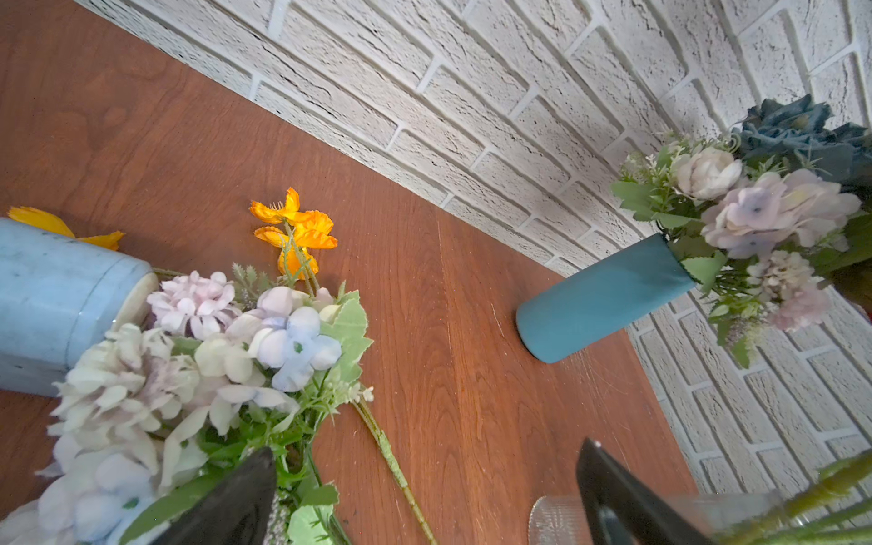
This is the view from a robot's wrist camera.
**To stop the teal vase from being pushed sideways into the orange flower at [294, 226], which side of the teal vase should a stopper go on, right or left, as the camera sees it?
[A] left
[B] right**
[A]

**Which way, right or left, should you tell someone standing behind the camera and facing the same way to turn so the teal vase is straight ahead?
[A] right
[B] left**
[A]

